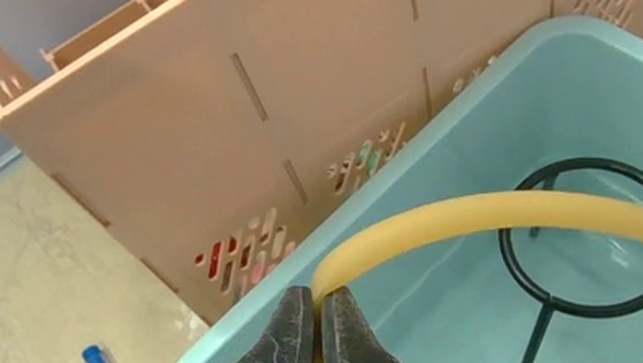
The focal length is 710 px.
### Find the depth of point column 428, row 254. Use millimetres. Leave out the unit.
427

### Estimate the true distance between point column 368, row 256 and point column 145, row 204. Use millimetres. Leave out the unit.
187

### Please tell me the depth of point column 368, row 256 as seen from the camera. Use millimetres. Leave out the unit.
132

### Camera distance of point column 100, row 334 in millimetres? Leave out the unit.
497

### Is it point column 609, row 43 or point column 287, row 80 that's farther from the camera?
point column 609, row 43

